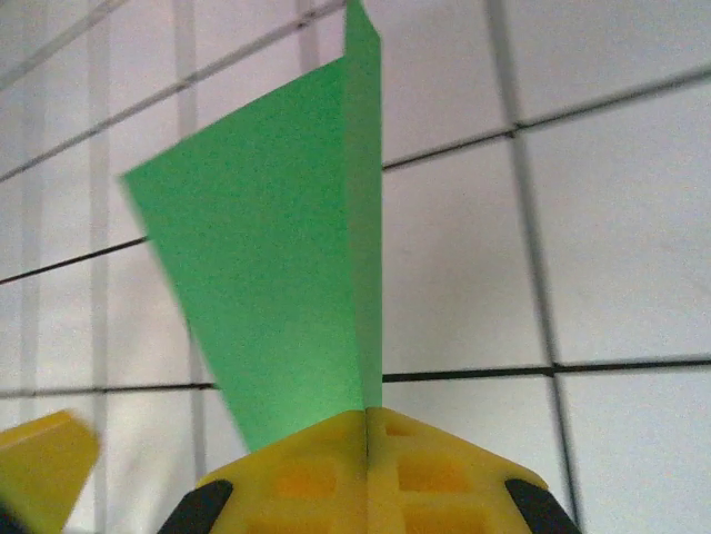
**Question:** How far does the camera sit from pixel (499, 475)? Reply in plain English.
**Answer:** Relative to the camera, pixel (499, 475) sits at a depth of 63 millimeters.

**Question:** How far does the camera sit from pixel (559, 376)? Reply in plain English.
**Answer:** Relative to the camera, pixel (559, 376) sits at a depth of 169 millimeters.

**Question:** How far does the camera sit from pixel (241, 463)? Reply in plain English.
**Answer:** Relative to the camera, pixel (241, 463) sits at a depth of 69 millimeters.

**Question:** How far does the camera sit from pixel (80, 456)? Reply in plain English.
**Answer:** Relative to the camera, pixel (80, 456) sits at a depth of 153 millimeters.

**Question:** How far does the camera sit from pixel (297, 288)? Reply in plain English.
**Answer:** Relative to the camera, pixel (297, 288) sits at a depth of 112 millimeters.

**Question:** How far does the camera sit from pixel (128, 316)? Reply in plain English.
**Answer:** Relative to the camera, pixel (128, 316) sits at a depth of 303 millimeters.

